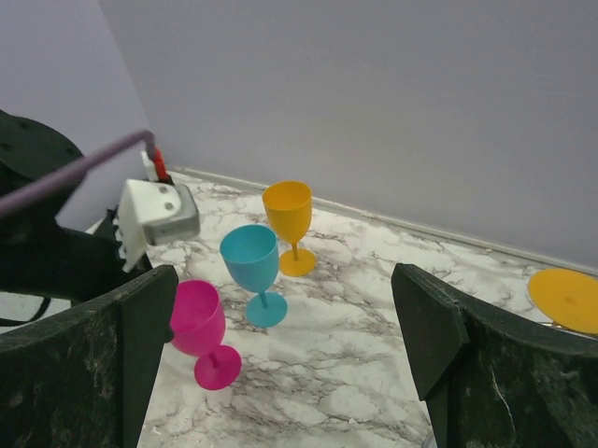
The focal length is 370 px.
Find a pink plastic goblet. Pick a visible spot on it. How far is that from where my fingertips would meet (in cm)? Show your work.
Where the fingertips would meet: pixel (283, 271), depth ~ 14.9 cm
Pink plastic goblet: pixel (200, 305), depth ~ 51.5 cm
Ahead = object depth - fingertip depth = 51.5 - 14.9 = 36.6 cm
Right of the fingertips ~ -13.4 cm
Down from the fingertips ~ 9.4 cm
Total distance = sqrt(ahead**2 + right**2 + down**2) = sqrt(36.6**2 + (-13.4)**2 + 9.4**2) = 40.1 cm
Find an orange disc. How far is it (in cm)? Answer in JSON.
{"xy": [565, 294], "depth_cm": 33.4}
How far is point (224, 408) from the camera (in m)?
0.526
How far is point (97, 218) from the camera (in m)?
0.939
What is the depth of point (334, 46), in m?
0.631
